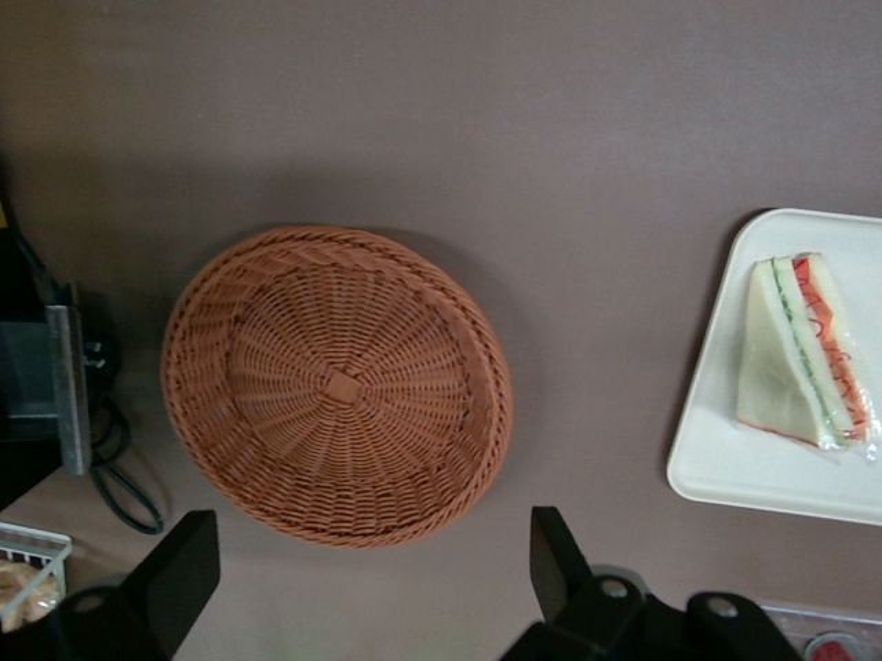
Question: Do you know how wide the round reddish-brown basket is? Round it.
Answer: 0.29 m

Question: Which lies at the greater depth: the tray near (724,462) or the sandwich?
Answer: the tray

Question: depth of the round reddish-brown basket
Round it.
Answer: 0.47 m

